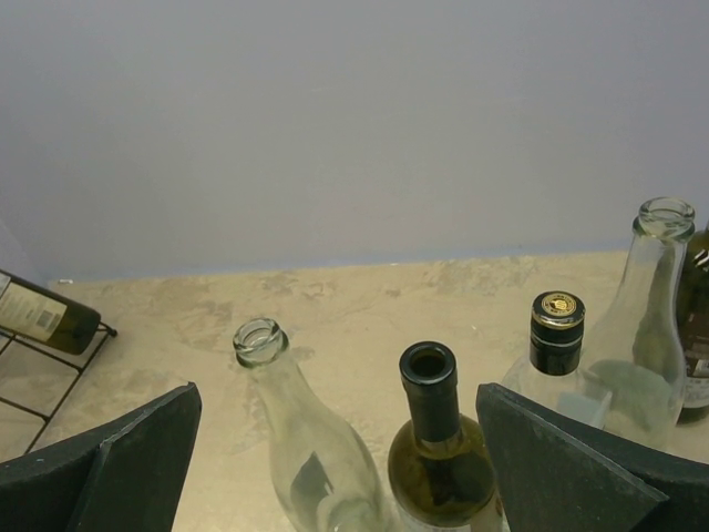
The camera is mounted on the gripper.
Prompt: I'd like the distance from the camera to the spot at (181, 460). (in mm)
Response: It's 125 mm away.

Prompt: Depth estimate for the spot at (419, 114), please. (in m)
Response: That's 0.63 m.

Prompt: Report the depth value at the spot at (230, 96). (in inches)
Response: It's 26 in away.

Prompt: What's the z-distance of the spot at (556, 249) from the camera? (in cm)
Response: 72 cm, roughly.

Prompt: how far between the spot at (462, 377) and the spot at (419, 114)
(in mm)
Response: About 339 mm apart.

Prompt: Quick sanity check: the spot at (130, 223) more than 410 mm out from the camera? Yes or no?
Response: Yes.

